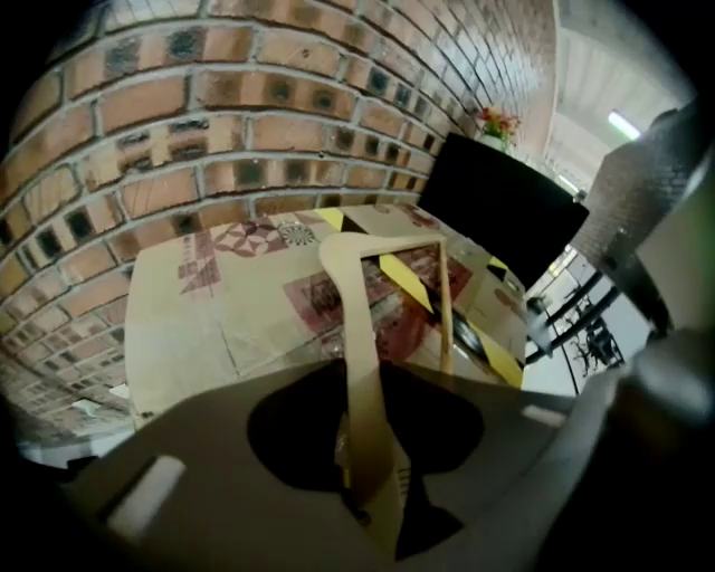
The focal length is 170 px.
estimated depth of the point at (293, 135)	19.2 cm
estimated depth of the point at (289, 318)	13.4 cm
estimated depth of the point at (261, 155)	18.8 cm
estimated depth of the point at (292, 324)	13.1 cm
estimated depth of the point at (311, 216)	25.7 cm
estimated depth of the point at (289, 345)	11.9 cm
